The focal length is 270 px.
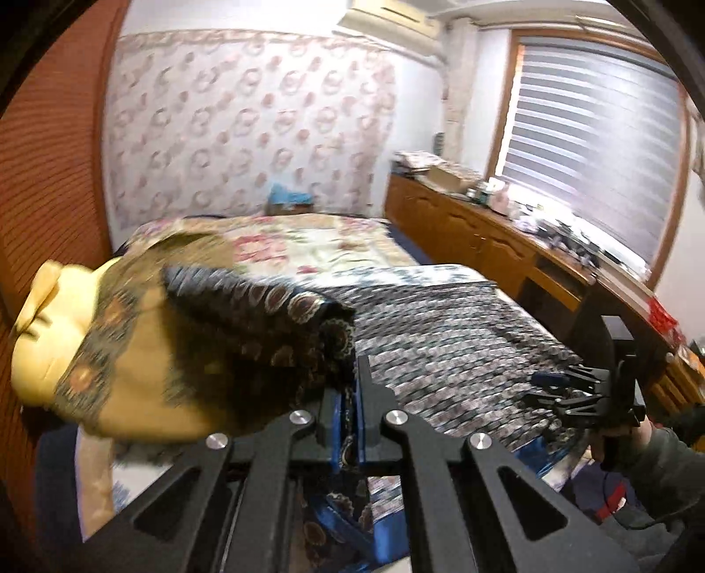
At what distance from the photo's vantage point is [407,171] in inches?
82.67

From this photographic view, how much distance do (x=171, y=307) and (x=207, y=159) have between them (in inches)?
74.43

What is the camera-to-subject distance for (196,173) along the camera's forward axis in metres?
1.641

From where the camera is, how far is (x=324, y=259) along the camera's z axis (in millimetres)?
1118

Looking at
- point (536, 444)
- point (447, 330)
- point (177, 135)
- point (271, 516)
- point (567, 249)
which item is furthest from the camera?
point (177, 135)

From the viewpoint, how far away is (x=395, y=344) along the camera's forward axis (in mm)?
339

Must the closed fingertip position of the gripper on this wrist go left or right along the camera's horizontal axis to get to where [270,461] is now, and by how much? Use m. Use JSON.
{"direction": "left", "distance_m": 0.020}

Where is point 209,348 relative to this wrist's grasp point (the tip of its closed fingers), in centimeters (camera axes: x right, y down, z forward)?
(-13.2, 1.9, 9.7)

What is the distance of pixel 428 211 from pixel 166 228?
68.76 inches

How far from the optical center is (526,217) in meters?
1.367

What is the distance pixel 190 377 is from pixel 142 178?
210.3cm

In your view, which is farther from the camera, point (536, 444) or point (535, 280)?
point (535, 280)

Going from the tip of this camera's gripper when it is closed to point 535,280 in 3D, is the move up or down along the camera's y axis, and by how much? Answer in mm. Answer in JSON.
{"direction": "up", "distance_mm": 93}

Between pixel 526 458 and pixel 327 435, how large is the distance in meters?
0.267

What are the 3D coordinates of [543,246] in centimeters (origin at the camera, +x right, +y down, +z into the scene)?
(106.5, -25.1, 118.9)

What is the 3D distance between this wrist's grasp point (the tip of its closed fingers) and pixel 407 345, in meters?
0.228

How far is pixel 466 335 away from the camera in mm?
377

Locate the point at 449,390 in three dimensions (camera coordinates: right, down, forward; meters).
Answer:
(0.114, 0.113, 0.279)

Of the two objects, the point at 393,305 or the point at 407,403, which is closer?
the point at 407,403

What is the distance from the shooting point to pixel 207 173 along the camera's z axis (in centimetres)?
167.6

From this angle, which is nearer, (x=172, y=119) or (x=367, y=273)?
(x=367, y=273)

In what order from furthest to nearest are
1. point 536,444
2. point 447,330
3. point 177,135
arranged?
point 177,135, point 447,330, point 536,444

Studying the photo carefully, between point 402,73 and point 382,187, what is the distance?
112.6 cm

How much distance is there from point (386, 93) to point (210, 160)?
1523 mm

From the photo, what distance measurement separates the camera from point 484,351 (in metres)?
0.351

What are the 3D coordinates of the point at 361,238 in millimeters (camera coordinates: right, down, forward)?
(64, -277, 1391)

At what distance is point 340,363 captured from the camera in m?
0.103
